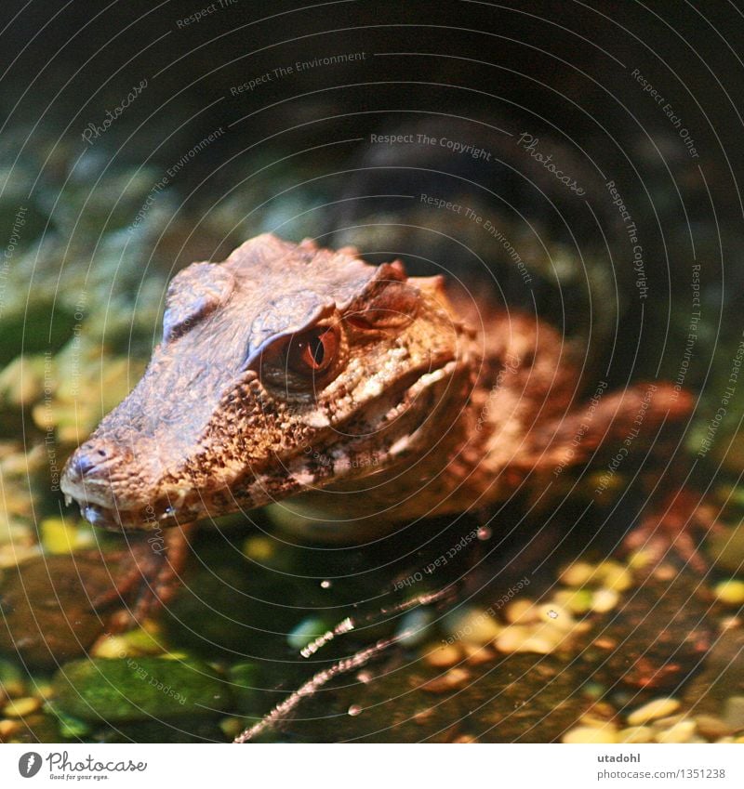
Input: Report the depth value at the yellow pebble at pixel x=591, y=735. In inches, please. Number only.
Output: 14.4
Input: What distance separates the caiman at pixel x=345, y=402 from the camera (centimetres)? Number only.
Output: 34.0
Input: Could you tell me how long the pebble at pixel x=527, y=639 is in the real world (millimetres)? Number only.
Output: 20
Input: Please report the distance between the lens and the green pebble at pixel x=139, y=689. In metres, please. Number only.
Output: 0.359
